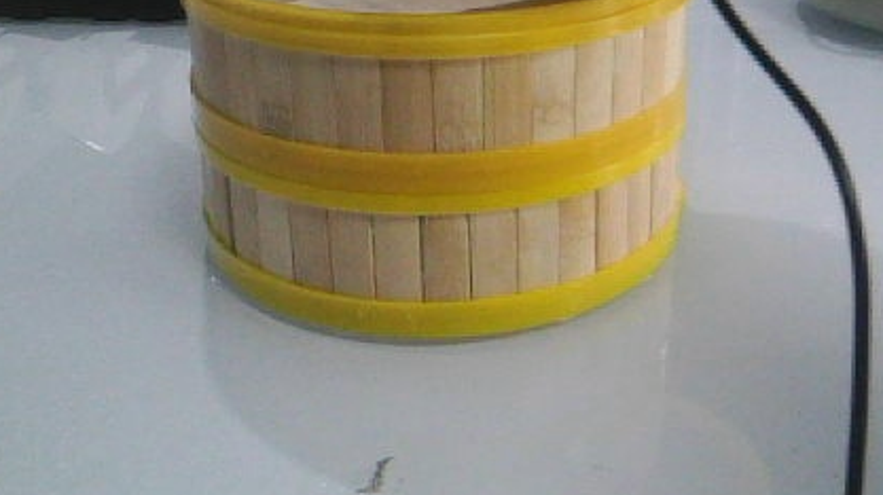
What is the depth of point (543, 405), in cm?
37.1
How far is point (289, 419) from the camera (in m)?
0.365
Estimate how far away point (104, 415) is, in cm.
36.6
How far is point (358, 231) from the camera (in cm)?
38.7
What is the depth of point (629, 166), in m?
0.409
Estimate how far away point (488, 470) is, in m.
0.342
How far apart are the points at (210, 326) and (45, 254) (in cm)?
10.8
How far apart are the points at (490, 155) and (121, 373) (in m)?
0.161
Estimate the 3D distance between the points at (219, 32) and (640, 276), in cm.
19.8
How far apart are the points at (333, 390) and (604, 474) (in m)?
0.105
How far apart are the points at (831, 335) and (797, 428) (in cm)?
6.2
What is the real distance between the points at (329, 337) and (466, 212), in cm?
7.8
